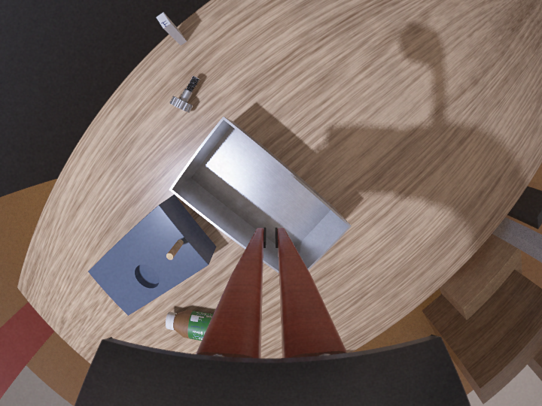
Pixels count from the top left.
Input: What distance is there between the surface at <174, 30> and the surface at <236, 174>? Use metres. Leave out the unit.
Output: 0.197
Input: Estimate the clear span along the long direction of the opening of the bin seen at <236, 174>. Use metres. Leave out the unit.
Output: 0.169
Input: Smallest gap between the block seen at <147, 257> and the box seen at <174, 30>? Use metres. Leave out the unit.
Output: 0.201
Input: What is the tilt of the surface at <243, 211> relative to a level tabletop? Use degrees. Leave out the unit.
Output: 0
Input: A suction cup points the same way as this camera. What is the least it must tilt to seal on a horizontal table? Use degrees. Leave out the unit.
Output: 16
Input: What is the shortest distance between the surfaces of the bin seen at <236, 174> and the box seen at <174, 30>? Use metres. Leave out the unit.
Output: 0.130
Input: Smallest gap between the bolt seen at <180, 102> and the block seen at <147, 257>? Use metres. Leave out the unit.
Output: 0.109
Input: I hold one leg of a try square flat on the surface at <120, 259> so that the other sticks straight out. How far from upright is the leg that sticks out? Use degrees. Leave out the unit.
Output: 0
